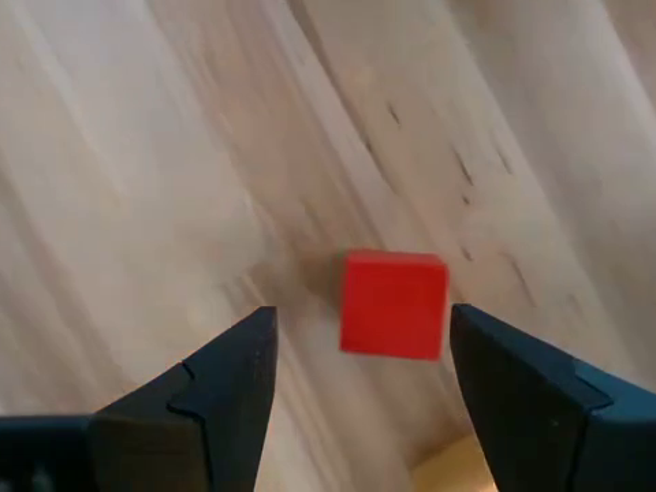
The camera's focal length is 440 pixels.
**Compute the depth of the small red cube at (394, 304) in camera coordinates. In centimetres, please. Leave out the unit.**
13.2

**Is pixel (104, 140) more distant from the camera than 32 cm? (Y/N)**
N.

**Looking at this photo, what's the depth of pixel (282, 328)? In centimetres, please. Leave out the unit.**
16.9

**Is pixel (652, 123) less than 9 cm out from the lens? (Y/N)**
N.

